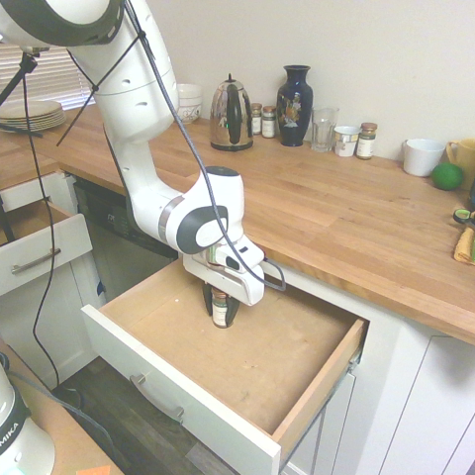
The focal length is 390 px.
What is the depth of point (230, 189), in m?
0.673
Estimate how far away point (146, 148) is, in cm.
63.5
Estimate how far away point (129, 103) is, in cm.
47.3
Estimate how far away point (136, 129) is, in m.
0.502
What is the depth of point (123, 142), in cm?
55.1
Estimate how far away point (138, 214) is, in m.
0.679
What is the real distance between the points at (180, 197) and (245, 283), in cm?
20.6
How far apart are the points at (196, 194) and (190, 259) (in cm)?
22.1
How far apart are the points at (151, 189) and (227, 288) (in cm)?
24.9
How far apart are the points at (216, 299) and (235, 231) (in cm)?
20.2
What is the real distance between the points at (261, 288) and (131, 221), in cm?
27.6
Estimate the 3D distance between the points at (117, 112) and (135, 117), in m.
0.024
